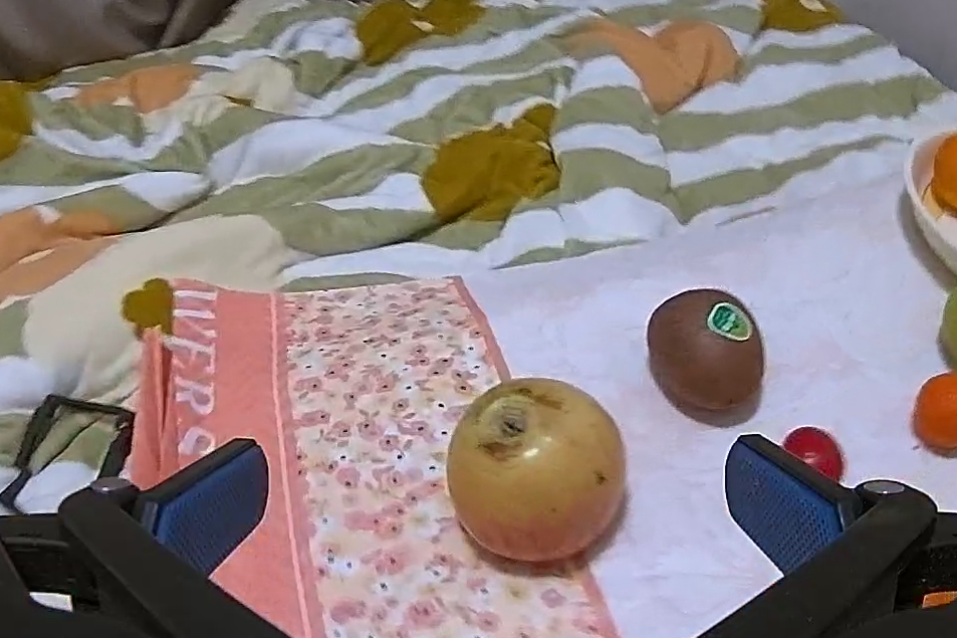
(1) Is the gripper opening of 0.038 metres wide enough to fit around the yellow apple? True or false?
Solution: False
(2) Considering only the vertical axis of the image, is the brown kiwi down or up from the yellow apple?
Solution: Up
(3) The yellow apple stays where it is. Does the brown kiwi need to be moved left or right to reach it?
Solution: Left
